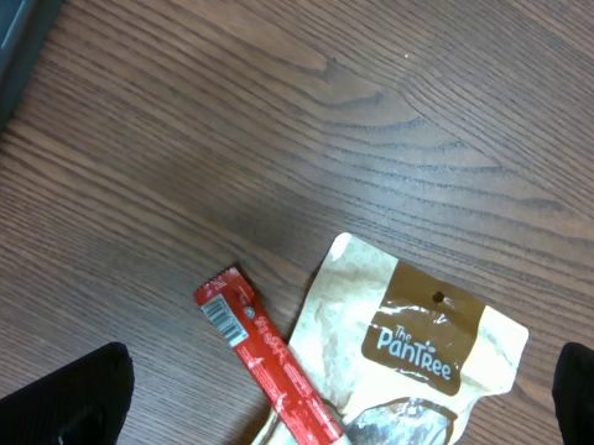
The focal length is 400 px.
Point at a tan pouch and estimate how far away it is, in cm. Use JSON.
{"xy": [402, 346], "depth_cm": 25.3}
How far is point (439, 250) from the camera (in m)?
0.271
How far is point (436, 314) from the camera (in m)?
0.260
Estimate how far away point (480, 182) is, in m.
0.268
